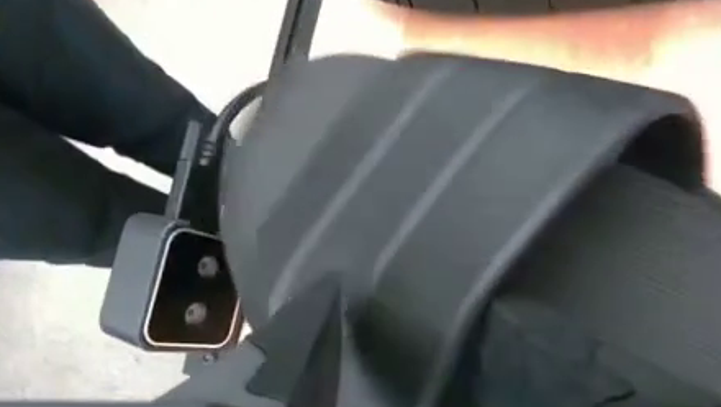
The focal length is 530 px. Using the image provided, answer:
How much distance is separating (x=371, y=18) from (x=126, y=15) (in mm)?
1594

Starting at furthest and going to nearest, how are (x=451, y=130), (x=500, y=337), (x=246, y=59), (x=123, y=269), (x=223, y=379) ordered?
(x=246, y=59)
(x=123, y=269)
(x=451, y=130)
(x=500, y=337)
(x=223, y=379)

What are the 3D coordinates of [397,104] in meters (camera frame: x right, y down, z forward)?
(0.008, -0.022, 0.120)

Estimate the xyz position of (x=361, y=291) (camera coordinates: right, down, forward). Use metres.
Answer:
(0.000, 0.017, 0.104)

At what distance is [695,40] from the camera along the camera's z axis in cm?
16.8

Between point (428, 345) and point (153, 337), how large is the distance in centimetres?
12.6

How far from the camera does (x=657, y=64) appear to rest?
0.17 meters

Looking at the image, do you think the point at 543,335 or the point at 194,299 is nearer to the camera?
the point at 543,335

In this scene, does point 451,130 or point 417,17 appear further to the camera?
point 417,17

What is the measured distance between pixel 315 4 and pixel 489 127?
15.6 centimetres

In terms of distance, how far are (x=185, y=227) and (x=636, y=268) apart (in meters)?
0.14

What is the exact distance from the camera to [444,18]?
0.21 metres

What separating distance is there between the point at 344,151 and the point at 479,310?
0.167 ft

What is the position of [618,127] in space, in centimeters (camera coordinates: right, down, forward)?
(4.4, -1.3, 9.1)

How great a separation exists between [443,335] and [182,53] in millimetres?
1486

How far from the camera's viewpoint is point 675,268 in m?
0.11

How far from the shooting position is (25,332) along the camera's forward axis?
1.48 meters

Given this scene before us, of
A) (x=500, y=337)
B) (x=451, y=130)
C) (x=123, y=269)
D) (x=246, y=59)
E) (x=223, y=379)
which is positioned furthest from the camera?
(x=246, y=59)

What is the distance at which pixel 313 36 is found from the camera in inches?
9.01

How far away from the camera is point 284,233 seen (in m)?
0.12

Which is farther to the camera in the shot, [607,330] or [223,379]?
[607,330]

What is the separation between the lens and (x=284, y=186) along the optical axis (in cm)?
13.3

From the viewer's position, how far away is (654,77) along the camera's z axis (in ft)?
0.56
